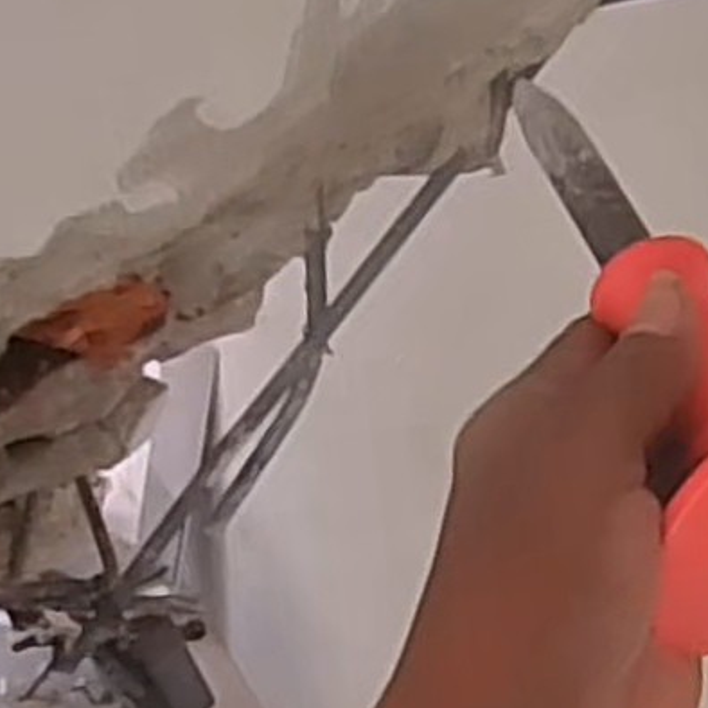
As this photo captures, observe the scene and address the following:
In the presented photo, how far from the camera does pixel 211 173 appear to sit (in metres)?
0.417

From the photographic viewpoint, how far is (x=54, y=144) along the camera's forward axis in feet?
1.314

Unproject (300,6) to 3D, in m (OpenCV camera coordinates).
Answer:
(-0.015, -0.101, 0.409)

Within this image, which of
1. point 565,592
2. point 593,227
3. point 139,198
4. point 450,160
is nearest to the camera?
point 565,592

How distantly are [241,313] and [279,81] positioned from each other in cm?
16.8

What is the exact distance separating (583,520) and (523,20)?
24.0 centimetres

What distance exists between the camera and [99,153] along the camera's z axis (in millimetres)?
404

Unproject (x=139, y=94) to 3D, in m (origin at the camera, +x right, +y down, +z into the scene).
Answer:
(-0.061, -0.074, 0.404)

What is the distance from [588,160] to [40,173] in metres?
0.156

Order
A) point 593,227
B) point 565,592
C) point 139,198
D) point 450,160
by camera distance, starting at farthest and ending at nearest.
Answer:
point 450,160 > point 139,198 > point 593,227 > point 565,592

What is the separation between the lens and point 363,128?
1.531 ft

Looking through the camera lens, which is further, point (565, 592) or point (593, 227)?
point (593, 227)

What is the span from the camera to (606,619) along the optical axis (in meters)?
0.268

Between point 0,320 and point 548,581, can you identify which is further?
point 0,320

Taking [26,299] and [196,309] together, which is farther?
[196,309]

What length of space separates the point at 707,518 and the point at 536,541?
0.120ft

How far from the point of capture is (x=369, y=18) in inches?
16.52

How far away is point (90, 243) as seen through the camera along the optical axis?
41.4cm

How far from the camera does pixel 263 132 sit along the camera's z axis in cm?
42.1

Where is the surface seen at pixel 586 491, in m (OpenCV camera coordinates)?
(0.048, 0.028, 0.276)

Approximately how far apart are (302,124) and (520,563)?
0.201m

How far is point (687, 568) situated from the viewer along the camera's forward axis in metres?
0.279
